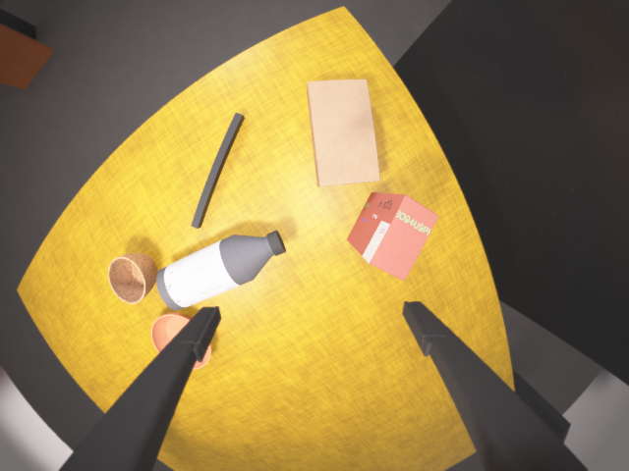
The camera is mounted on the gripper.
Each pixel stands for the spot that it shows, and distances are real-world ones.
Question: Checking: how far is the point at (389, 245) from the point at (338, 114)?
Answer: ~16.8 centimetres

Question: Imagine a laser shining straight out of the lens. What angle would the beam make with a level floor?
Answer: ~79°

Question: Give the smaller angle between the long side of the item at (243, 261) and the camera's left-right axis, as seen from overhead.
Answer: ~23°

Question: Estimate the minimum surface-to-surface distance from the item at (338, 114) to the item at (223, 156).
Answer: ~8.6 centimetres

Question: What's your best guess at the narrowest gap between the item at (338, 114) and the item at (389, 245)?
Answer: ~1.4 centimetres

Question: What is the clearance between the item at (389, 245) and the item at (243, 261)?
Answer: ~8.2 centimetres

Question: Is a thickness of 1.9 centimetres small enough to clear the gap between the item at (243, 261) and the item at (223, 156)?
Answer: Yes

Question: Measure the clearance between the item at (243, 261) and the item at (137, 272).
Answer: ~1.8 centimetres

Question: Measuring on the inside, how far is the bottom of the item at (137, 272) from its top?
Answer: ~5.0 centimetres

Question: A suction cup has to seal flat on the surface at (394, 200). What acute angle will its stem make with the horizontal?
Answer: ~0°

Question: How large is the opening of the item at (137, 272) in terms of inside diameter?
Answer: ~6.5 centimetres

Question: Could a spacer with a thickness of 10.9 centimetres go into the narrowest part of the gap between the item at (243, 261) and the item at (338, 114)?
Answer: No

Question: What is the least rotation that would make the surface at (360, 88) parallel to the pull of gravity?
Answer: ~90°

